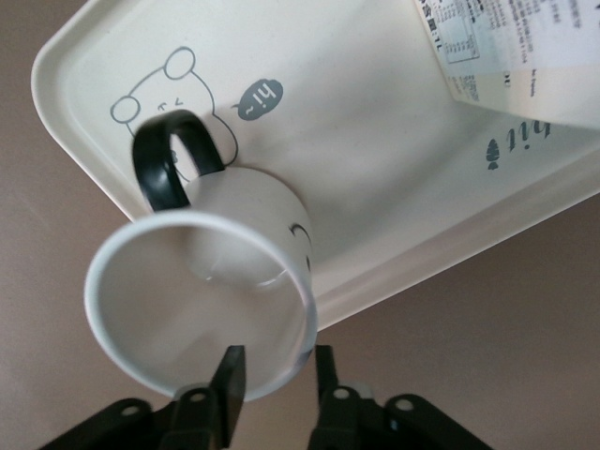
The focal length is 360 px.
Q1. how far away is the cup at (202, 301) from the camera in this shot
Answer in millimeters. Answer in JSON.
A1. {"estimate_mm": 211}

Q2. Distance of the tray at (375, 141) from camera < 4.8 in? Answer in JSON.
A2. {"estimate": false}

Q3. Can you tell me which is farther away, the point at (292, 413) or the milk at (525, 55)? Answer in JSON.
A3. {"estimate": "point at (292, 413)"}

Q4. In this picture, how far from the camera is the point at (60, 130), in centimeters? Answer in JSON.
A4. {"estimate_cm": 20.1}

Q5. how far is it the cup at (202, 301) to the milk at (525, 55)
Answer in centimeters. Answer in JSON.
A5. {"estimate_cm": 18.9}

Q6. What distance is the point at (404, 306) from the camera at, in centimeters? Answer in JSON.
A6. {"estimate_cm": 24.9}

